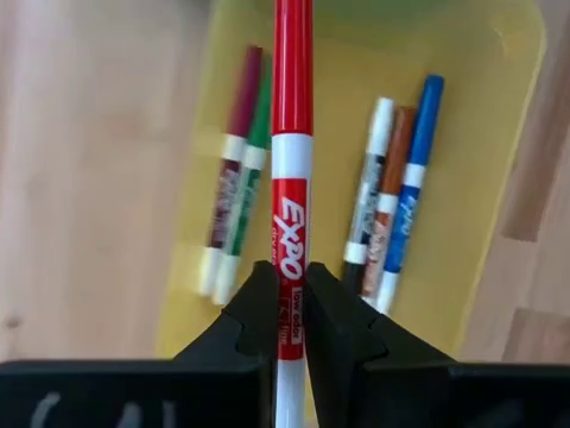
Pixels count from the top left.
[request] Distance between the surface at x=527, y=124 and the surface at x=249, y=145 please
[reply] 0.157 m.
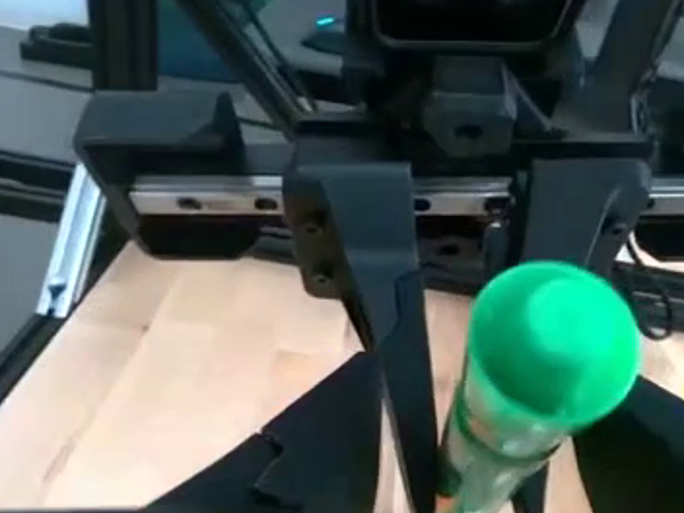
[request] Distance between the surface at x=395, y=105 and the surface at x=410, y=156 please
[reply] 0.014 m.
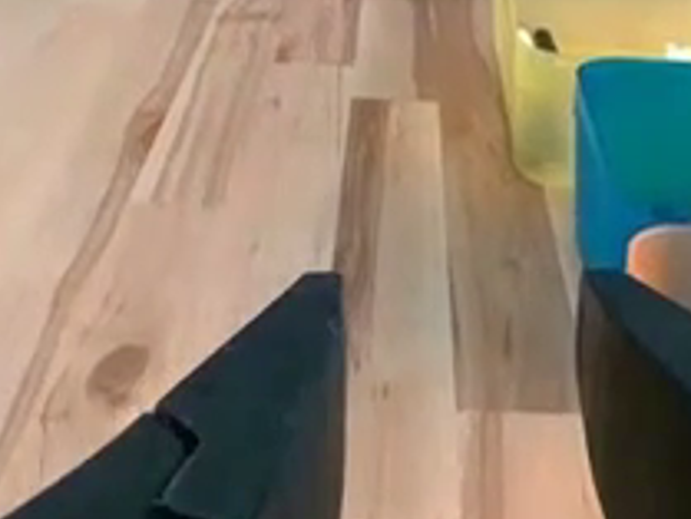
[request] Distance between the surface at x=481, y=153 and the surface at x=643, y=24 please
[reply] 0.187 m.
